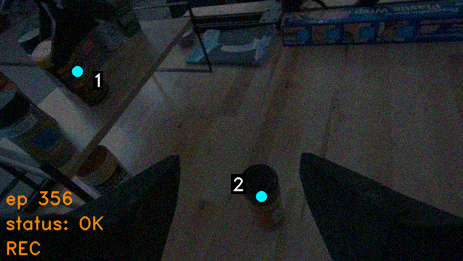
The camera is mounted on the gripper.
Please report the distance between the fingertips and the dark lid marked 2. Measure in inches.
7.5 inches

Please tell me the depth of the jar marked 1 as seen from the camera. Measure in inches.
14.2 inches

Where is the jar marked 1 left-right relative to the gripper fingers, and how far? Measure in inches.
Left: 8.1 inches

